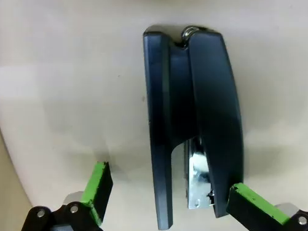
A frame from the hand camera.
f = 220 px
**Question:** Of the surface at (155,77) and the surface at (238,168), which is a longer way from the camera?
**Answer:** surface at (238,168)

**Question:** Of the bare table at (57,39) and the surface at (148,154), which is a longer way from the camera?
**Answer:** surface at (148,154)

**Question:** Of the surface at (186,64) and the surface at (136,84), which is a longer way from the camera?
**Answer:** surface at (136,84)

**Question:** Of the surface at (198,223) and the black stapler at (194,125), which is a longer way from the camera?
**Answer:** surface at (198,223)

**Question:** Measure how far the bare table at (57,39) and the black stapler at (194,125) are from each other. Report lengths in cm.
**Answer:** 8.8

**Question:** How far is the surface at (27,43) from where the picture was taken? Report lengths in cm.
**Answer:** 11.5

